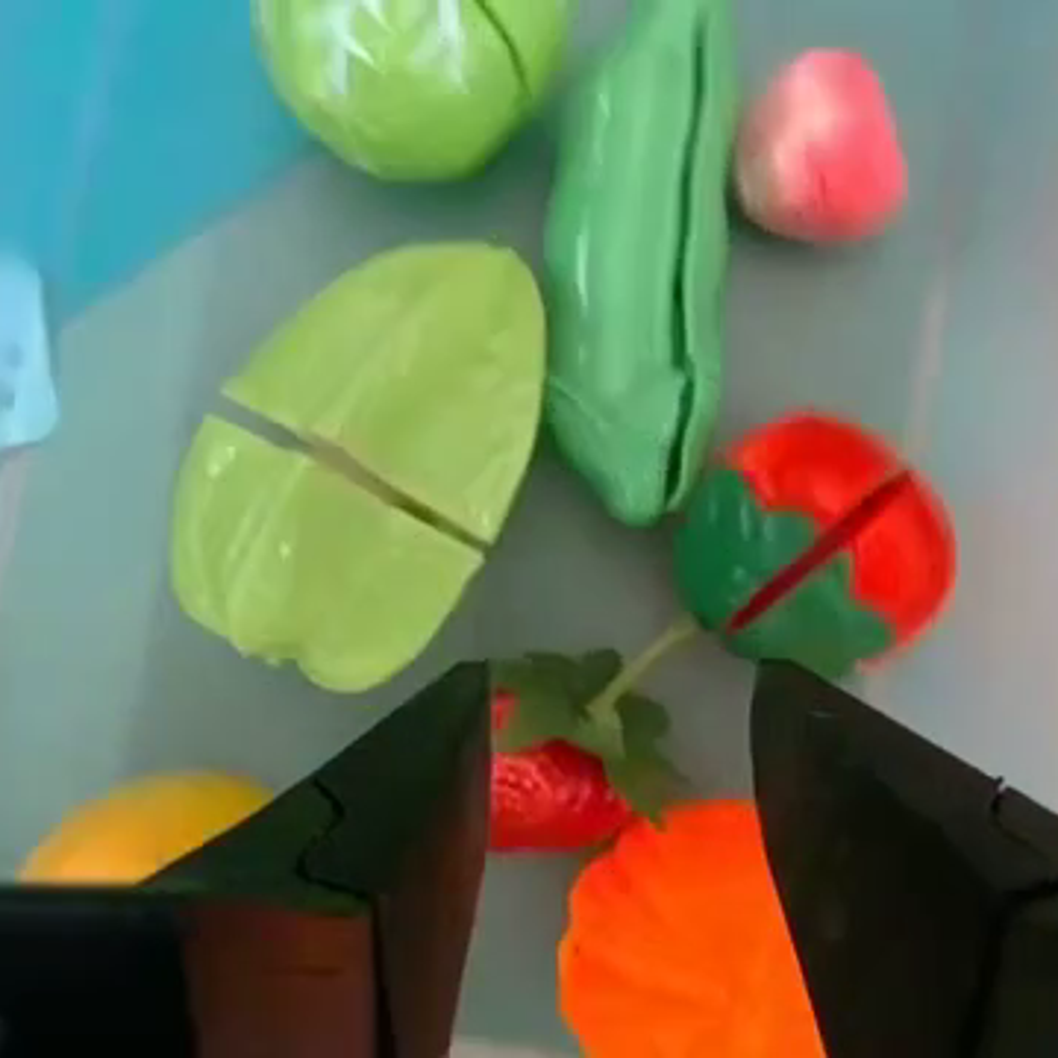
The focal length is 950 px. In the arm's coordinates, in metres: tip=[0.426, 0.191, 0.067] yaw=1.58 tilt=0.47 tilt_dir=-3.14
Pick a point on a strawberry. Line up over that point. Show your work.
Strawberry: at (562, 780)
Spot straight below the gripper: (601, 689)
Error right in the image ≈ -0.006 m
Error up in the image ≈ -0.014 m
Image right, in the arm's axes = (cos(yaw), sin(yaw)) = (cos(1.58), sin(1.58)) = (-0.009, 1.000)
Image up, in the arm's axes = (-sin(yaw), cos(yaw)) = (-1.000, -0.009)
Move = error right × image right + error up × image up = -0.006 × (-0.009, 1.000) + (-0.014) × (-1.000, -0.009) = (0.014, -0.006) m
Goal = tip + move = (0.426, 0.191) + (0.014, -0.006) = (0.440, 0.185) m
Distance to move = √(0.014² + (-0.006)²) = 0.015 m
Lined up before the move (within 0.02 m)? 0.015 < 0.02, so yes
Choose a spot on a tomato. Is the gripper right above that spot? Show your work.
Tomato: at (821, 551)
Spot straight below the gripper: (601, 689)
Error right in the image ≈ 0.032 m
Error up in the image ≈ 0.021 m
Image right, in the arm's axes = (cos(yaw), sin(yaw)) = (cos(1.58), sin(1.58)) = (-0.009, 1.000)
Image up, in the arm's axes = (-sin(yaw), cos(yaw)) = (-1.000, -0.009)
Move = error right × image right + error up × image up = 0.032 × (-0.009, 1.000) + 0.021 × (-1.000, -0.009) = (-0.021, 0.032) m
Goal = tip + move = (0.426, 0.191) + (-0.021, 0.032) = (0.405, 0.223) m
Distance to move = √((-0.021)² + 0.032²) = 0.038 m
Lined up (within 0.02 m)? 0.038 ≥ 0.02, so no
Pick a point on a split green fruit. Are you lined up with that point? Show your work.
Split green fruit: at (362, 459)
Spot straight below the gripper: (601, 689)
Error right in the image ≈ -0.036 m
Error up in the image ≈ 0.033 m
Image right, in the arm's axes = (cos(yaw), sin(yaw)) = (cos(1.58), sin(1.58)) = (-0.009, 1.000)
Image up, in the arm's axes = (-sin(yaw), cos(yaw)) = (-1.000, -0.009)
Move = error right × image right + error up × image up = -0.036 × (-0.009, 1.000) + 0.033 × (-1.000, -0.009) = (-0.033, -0.036) m
Goal = tip + move = (0.426, 0.191) + (-0.033, -0.036) = (0.393, 0.155) m
Distance to move = √((-0.033)² + (-0.036)²) = 0.049 m
Lined up (within 0.02 m)? 0.049 ≥ 0.02, so no
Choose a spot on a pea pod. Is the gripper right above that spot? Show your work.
Pea pod: at (633, 271)
Spot straight below the gripper: (601, 689)
Error right in the image ≈ 0.006 m
Error up in the image ≈ 0.069 m
Image right, in the arm's axes = (cos(yaw), sin(yaw)) = (cos(1.58), sin(1.58)) = (-0.009, 1.000)
Image up, in the arm's axes = (-sin(yaw), cos(yaw)) = (-1.000, -0.009)
Move = error right × image right + error up × image up = 0.006 × (-0.009, 1.000) + 0.069 × (-1.000, -0.009) = (-0.069, 0.005) m
Goal = tip + move = (0.426, 0.191) + (-0.069, 0.005) = (0.357, 0.196) m
Distance to move = √((-0.069)² + 0.005²) = 0.069 m
Lined up (within 0.02 m)? 0.069 ≥ 0.02, so no
